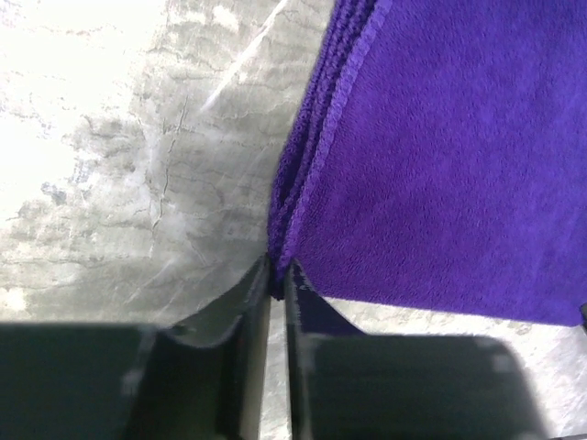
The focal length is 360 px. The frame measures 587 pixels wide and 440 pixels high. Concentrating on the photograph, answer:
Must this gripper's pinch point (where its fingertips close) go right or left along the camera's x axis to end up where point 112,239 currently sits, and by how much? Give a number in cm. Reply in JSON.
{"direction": "left", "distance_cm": 5.8}

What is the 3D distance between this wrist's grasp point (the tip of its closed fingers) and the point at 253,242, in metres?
0.01

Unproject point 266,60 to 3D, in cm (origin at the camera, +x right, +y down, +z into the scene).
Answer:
(-0.9, -5.7, 12.7)

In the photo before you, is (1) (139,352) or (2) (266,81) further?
(2) (266,81)

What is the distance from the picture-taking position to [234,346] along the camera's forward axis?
7.0 centimetres

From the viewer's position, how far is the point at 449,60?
0.486 feet

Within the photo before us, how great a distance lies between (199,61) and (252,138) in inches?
1.25

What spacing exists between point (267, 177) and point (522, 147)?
0.14 meters

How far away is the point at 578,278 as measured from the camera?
264mm

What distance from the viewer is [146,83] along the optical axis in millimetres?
114

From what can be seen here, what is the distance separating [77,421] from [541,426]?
37 mm

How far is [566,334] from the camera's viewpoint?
12.21 inches

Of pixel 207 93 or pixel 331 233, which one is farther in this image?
pixel 331 233

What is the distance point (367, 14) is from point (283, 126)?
0.166 ft

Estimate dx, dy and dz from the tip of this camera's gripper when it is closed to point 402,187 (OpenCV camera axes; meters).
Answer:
(0.056, -0.034, 0.015)

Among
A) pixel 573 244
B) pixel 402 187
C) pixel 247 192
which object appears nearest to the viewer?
pixel 247 192

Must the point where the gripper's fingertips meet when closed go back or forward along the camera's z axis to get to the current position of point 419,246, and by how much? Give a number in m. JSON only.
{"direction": "forward", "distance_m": 0.033}

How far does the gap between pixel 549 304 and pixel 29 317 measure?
0.31 m

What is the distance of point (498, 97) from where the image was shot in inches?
6.49

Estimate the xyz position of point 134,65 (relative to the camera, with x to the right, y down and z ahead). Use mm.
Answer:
(-49, -49, 111)

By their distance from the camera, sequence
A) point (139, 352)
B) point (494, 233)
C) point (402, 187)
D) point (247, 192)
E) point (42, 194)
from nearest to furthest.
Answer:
1. point (139, 352)
2. point (42, 194)
3. point (247, 192)
4. point (402, 187)
5. point (494, 233)

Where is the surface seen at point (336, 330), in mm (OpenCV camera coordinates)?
(10, 24, 80)

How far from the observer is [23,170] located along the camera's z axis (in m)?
0.11

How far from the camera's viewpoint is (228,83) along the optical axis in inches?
4.90

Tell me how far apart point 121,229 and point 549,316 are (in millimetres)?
295

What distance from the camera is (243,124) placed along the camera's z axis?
132 millimetres
